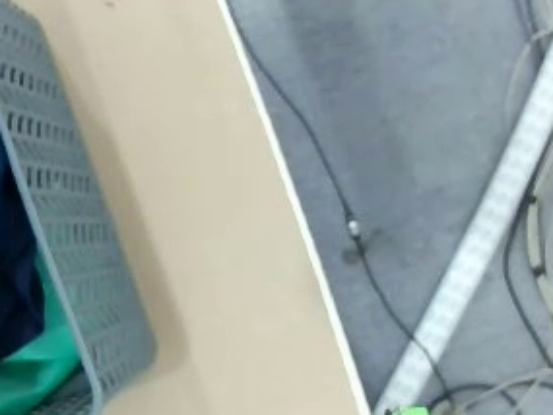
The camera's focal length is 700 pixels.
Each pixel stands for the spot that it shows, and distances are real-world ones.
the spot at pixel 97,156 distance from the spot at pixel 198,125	7.5 cm.
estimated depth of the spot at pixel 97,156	48.3 cm.
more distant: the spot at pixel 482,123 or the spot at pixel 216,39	The spot at pixel 482,123.
